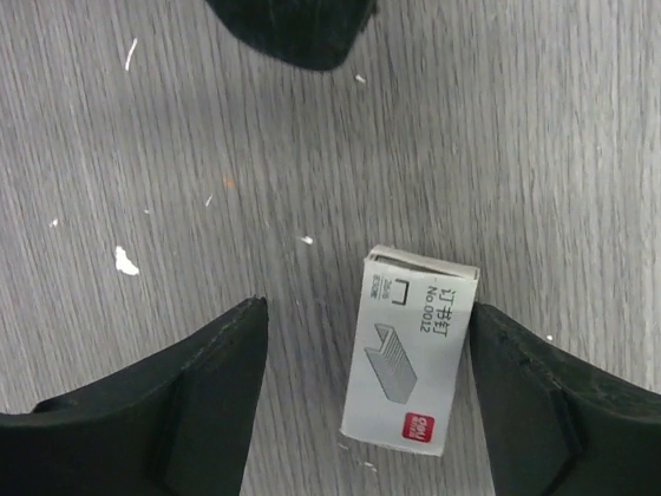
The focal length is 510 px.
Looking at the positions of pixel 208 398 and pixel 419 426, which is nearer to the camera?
pixel 208 398

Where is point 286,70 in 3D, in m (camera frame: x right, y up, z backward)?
(-0.012, 0.051, -0.147)

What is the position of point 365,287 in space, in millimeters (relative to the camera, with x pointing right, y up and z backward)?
(10, -11, -140)

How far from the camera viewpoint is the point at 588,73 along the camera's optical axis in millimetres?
128

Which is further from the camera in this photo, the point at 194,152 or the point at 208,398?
the point at 194,152

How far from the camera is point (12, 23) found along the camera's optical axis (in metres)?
0.16

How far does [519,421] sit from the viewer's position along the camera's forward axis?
9.6cm

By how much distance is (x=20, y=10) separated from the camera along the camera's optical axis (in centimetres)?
16.3

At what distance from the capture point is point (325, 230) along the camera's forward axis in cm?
15.4

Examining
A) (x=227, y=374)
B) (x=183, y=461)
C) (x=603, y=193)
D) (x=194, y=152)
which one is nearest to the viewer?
(x=183, y=461)

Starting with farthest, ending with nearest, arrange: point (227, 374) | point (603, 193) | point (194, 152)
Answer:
point (194, 152) > point (603, 193) > point (227, 374)

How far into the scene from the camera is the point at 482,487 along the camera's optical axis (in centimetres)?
15.9

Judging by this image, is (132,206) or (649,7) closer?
(649,7)

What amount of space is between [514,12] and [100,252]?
145 millimetres

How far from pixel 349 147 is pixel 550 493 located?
0.10 metres

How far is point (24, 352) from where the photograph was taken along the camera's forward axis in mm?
190

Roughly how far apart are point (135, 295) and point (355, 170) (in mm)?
85

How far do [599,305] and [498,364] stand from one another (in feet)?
0.16

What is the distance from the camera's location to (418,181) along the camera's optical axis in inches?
5.68

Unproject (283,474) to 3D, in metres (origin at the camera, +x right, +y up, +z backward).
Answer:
(-0.016, -0.077, -0.175)

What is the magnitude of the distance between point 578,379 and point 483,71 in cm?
8.7

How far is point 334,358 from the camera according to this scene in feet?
0.53

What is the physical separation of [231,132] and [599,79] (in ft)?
0.34
